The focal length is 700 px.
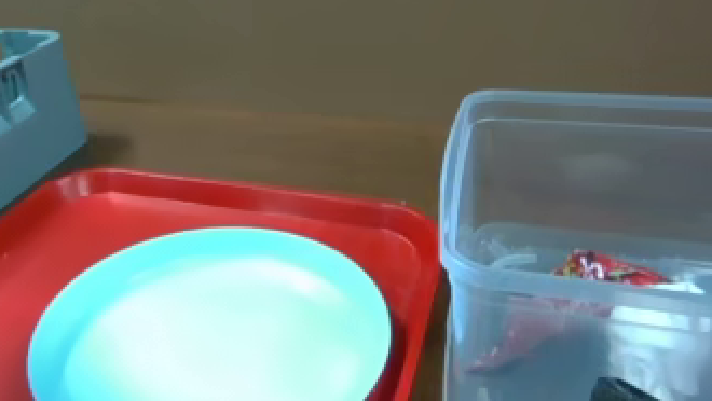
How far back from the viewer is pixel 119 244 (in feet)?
1.51

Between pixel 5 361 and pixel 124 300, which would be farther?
pixel 124 300

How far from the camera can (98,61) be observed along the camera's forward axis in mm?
678

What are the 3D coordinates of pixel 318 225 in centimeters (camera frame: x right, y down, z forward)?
(-2.7, 1.7, 48.1)

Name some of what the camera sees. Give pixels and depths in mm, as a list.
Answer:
- plate (208, 348): 370 mm
- tub (685, 264): 435 mm

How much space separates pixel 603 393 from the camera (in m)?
0.10

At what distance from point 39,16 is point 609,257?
567mm

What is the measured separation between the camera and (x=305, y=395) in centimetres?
34.2

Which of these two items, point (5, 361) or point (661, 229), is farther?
point (661, 229)

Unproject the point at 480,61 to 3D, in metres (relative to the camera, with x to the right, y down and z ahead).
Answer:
(0.101, -0.117, 0.600)

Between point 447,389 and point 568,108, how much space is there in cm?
16.9

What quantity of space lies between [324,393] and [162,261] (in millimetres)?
141

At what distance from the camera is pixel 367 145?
1.944 ft

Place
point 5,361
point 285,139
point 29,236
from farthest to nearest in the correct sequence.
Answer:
point 285,139
point 29,236
point 5,361

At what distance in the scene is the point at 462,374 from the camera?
0.32m

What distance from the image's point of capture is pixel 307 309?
0.40 metres

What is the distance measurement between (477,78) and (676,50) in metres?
0.15

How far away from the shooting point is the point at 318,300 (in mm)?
402
